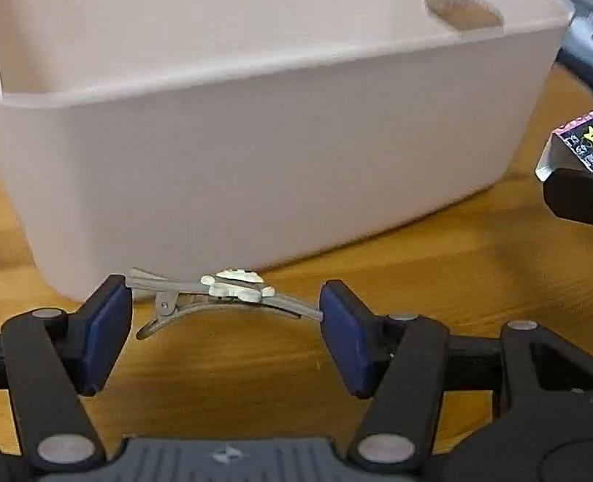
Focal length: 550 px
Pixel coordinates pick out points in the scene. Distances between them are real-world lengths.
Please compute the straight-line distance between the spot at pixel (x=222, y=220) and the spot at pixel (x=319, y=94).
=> 62 mm
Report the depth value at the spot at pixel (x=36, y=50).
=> 295 mm
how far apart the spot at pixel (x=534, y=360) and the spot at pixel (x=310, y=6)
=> 341 mm
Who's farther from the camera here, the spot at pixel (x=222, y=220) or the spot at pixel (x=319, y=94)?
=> the spot at pixel (x=222, y=220)
